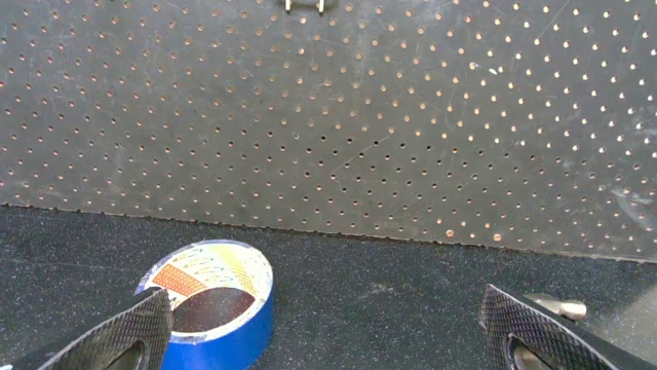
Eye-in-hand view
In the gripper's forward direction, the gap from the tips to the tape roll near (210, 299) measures 12.7 cm.
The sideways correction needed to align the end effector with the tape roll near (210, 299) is 9.9 cm to the left.
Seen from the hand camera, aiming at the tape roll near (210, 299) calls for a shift down.
